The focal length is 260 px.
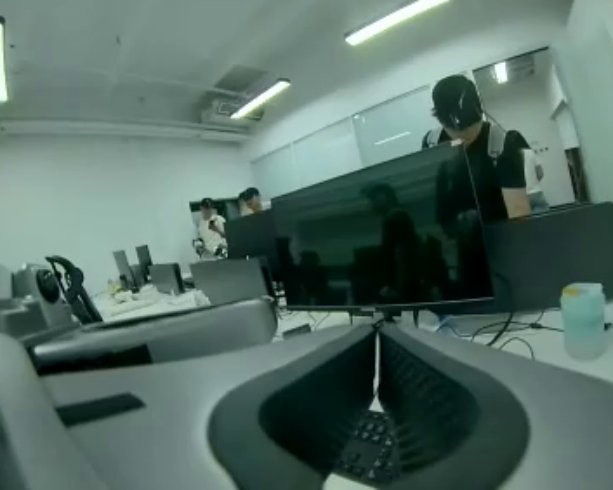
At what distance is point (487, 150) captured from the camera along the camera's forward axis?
75.9 centimetres

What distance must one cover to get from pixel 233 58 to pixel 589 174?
176.50 inches

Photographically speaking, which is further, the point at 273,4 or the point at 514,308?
the point at 273,4

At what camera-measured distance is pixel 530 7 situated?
1297mm

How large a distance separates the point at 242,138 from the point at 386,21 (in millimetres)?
3250

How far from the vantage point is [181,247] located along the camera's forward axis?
14.049ft

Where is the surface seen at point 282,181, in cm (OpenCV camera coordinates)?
(-41.4, -100.9, 425.8)

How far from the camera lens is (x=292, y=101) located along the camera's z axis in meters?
3.665

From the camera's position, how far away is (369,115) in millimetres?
2929

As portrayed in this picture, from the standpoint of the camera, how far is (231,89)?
4019mm

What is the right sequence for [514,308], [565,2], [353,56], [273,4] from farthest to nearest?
[353,56], [273,4], [565,2], [514,308]

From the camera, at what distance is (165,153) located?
4.084 m

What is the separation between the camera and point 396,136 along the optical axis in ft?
9.087

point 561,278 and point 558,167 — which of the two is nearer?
point 561,278

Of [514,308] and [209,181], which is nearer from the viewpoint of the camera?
[514,308]

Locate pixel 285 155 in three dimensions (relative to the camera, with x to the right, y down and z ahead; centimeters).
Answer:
(-36.7, -138.6, 406.4)

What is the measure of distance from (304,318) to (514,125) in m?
2.964

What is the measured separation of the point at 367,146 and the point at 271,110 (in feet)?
6.157

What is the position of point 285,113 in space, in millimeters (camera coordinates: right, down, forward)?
(-399, -1988, 3820)

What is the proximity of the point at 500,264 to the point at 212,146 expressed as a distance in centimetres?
487.8

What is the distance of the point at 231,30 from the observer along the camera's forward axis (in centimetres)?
265.1

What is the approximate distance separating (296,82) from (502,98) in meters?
2.886

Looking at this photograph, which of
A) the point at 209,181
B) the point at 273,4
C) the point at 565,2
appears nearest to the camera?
the point at 565,2
